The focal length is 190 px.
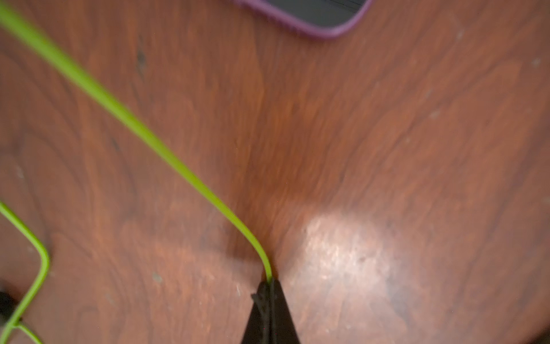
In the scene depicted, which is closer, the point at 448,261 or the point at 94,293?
the point at 448,261

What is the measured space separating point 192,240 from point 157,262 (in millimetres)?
25

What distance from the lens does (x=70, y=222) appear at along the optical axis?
0.309ft

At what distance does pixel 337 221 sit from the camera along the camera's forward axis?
8.4 centimetres

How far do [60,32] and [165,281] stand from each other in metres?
0.108

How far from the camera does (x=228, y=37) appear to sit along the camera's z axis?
63 mm

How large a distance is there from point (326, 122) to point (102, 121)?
0.282 ft

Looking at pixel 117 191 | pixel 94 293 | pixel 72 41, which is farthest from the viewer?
pixel 94 293

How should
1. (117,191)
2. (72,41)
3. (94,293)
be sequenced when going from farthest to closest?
(94,293)
(117,191)
(72,41)

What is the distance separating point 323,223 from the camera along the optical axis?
0.281 feet

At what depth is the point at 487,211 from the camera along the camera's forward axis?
79 mm

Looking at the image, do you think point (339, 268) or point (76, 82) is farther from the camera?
point (339, 268)

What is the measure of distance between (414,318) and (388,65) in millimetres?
118

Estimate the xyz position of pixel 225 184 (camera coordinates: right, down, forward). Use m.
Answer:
(-0.019, 0.003, 0.081)

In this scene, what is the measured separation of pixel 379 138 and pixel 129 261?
0.131 metres

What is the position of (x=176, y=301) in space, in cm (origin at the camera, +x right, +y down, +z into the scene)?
(-5.4, 6.6, 11.0)

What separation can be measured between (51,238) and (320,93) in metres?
0.146

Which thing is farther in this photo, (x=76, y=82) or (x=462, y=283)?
(x=462, y=283)

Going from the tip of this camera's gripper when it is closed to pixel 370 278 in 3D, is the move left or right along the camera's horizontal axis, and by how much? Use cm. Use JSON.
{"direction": "right", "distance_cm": 4.8}

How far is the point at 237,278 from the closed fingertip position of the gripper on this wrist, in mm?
18

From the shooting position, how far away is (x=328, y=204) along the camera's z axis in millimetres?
82

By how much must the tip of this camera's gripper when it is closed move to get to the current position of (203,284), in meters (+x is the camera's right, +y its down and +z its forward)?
(-0.036, 0.003, 0.007)

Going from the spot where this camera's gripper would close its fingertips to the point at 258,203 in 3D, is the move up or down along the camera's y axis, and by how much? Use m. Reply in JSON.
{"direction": "up", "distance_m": 0.040}

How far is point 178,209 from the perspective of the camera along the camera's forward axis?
0.088 m

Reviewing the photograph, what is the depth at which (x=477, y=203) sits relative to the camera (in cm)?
7.8

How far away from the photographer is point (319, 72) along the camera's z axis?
65 millimetres

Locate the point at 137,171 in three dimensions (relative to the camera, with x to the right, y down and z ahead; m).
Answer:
(-0.056, -0.002, 0.081)
